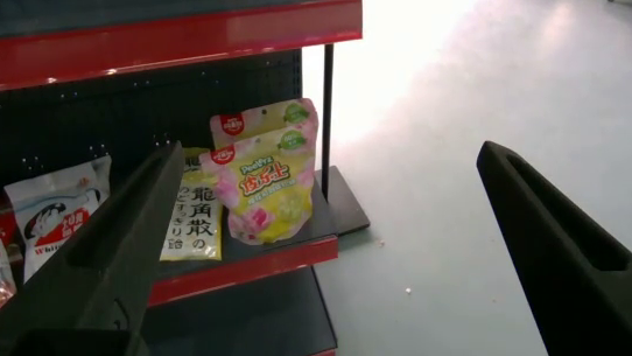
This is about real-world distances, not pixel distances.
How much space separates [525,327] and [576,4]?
274.4 cm

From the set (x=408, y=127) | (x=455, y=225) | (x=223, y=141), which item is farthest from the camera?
(x=408, y=127)

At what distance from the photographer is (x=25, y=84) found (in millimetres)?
319

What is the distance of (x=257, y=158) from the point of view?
0.591 m

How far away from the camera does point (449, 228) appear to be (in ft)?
5.006

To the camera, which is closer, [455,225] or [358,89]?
[455,225]

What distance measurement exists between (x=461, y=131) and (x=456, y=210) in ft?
1.664

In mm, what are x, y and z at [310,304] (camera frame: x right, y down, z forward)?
(-16, 342, 1054)

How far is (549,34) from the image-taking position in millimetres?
2574

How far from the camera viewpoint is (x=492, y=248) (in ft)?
4.848

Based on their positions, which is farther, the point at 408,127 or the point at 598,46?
the point at 598,46

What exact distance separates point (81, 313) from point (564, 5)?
3660 millimetres

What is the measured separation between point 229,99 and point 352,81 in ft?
4.710

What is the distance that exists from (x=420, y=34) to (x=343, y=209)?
1596 millimetres

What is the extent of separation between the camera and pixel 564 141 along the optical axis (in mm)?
1908

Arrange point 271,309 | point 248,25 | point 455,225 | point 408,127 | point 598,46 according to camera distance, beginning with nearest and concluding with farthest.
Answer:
point 248,25 → point 271,309 → point 455,225 → point 408,127 → point 598,46

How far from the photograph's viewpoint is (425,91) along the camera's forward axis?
2103 millimetres

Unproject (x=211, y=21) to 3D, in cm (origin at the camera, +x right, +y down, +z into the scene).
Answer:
(-9.8, -14.6, 35.1)

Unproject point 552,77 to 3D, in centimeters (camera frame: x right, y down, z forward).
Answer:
(135.5, -57.9, 224.8)

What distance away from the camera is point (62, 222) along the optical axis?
0.646 metres

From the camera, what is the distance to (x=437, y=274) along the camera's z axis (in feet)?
4.560

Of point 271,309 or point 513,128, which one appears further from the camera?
point 513,128

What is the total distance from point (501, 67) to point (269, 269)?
84.85 inches
